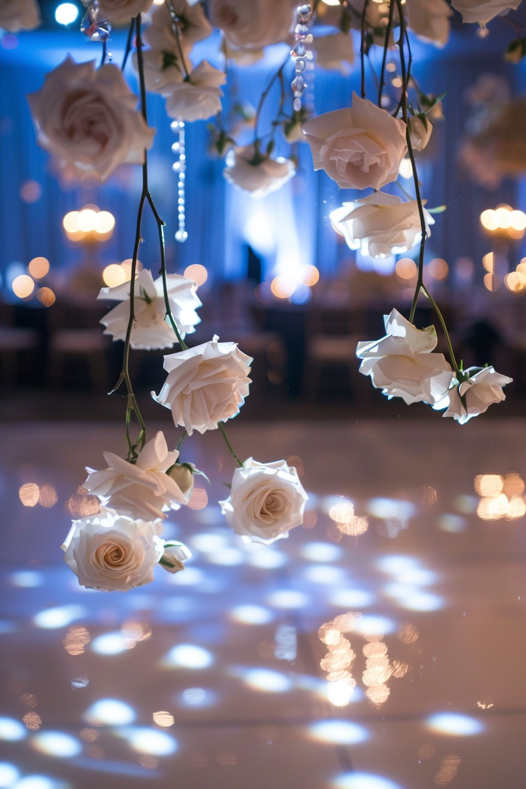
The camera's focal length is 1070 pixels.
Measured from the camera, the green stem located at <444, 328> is 91.5 cm away.
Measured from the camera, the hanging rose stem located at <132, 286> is 92.4 cm away.
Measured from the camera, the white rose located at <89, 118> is 78.8 cm away.
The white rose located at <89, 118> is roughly 9.4 cm across.
